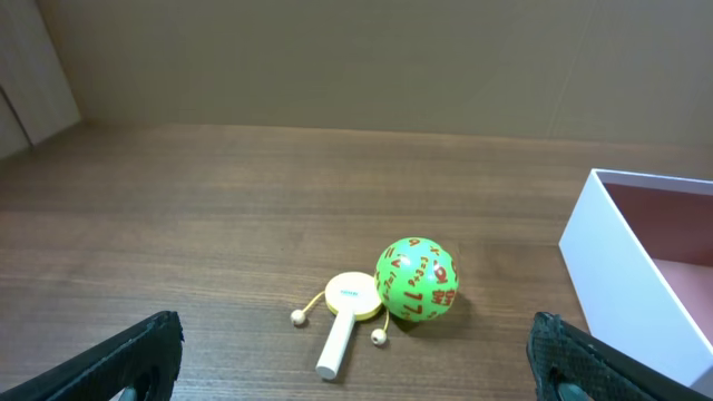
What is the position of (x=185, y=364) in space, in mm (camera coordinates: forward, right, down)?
(264, -126, 120)

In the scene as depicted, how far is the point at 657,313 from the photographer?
8.58 inches

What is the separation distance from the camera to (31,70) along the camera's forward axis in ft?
1.813

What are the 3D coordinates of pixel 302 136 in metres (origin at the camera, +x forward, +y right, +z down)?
(0.603, -0.091, -0.108)

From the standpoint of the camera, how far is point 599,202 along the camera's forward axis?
0.289 m

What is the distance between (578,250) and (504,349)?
0.115 m

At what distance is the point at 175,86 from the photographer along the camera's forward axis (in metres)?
0.610

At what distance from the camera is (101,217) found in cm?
41.3

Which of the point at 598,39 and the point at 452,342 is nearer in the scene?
the point at 452,342

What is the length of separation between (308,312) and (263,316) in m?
0.037

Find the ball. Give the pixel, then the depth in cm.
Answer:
(416, 280), 26.1 cm

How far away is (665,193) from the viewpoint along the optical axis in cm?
29.7

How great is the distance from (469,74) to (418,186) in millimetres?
218

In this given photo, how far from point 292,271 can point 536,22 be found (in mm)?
482

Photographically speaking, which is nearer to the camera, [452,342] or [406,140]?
[452,342]

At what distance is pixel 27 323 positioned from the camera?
293 mm

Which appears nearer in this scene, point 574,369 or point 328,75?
point 574,369

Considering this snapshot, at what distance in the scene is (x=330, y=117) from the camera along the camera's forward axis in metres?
0.619
